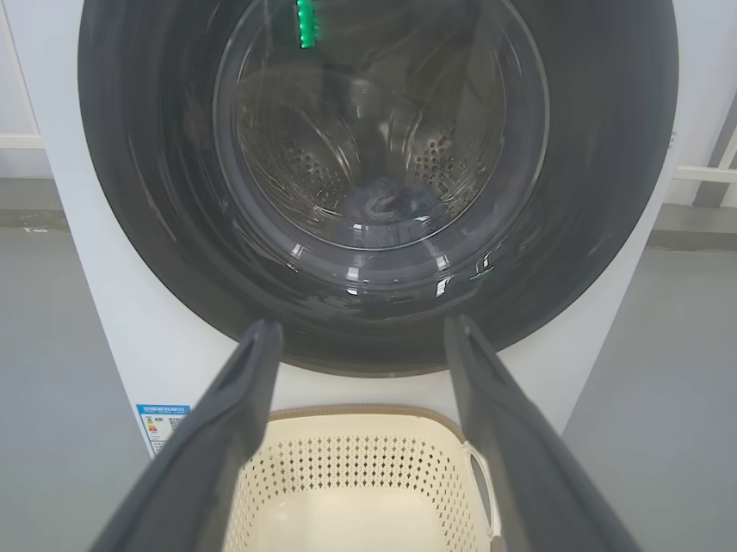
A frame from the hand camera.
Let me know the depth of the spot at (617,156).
About 34.3 cm.
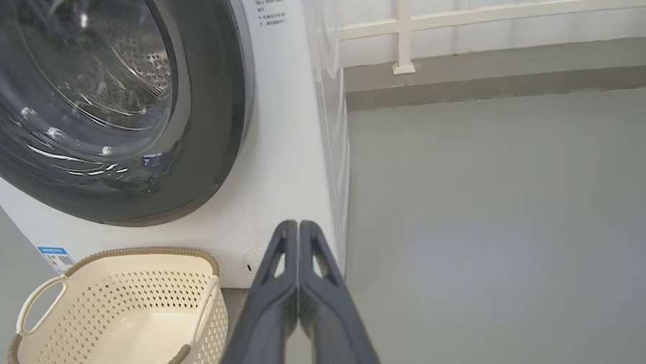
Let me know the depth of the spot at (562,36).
About 125.4 cm.
